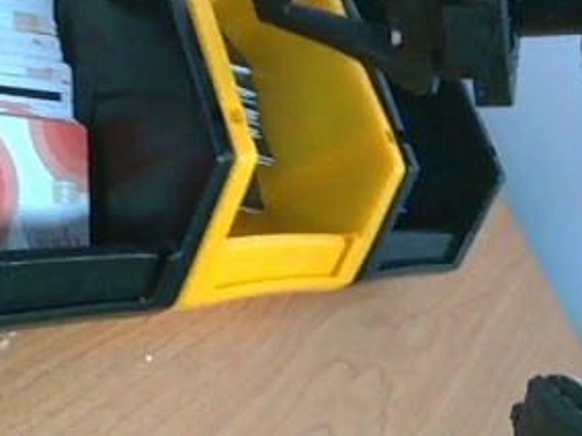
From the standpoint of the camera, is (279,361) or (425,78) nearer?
(425,78)

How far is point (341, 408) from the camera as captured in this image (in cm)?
40.7

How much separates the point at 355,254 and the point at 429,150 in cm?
14.3

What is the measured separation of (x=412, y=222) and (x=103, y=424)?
26.3 cm

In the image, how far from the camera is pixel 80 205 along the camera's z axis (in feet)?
0.98

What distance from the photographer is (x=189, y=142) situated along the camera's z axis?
0.922 ft

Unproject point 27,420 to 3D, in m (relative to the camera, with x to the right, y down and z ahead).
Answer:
(-0.089, 0.068, 0.271)

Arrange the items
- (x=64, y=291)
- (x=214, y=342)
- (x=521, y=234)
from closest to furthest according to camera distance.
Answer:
(x=64, y=291) < (x=214, y=342) < (x=521, y=234)

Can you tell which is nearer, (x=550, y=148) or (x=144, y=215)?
(x=144, y=215)

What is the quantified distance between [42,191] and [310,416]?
0.17 m

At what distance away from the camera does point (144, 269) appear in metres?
0.28

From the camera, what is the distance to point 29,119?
28.5cm

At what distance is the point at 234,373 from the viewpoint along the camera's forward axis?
0.36 metres

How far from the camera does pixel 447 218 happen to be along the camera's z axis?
1.634ft

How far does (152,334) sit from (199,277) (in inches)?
1.79

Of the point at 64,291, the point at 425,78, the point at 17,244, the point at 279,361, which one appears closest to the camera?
the point at 64,291

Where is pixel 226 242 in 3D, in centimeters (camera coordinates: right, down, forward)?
(-2.5, 0.9, 31.1)

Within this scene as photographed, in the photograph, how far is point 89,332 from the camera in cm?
30.4

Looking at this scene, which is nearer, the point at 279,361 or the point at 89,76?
the point at 89,76

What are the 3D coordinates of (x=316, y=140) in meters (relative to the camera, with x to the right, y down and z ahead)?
(0.012, -0.039, 0.397)

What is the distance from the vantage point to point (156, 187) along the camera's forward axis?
0.957 feet

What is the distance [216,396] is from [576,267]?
46.9cm

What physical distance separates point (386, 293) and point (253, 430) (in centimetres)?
15.3
